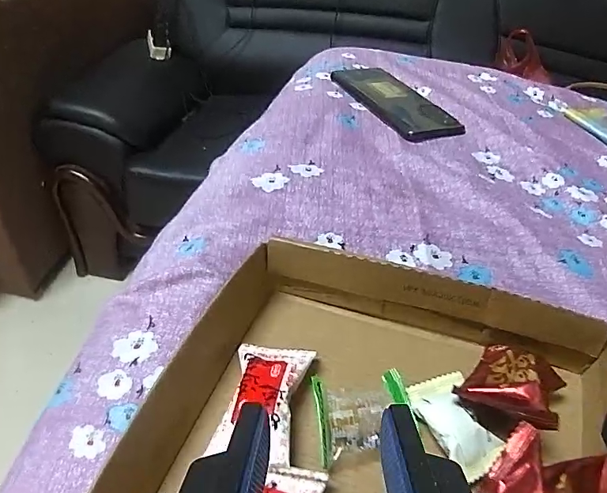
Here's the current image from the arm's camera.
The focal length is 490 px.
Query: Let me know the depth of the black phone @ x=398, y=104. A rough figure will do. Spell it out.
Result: Four hundred ninety-two millimetres.
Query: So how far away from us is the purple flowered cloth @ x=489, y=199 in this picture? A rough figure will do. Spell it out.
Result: Three hundred sixty-seven millimetres.
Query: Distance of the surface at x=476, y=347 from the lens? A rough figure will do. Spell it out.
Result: Two hundred sixty millimetres.
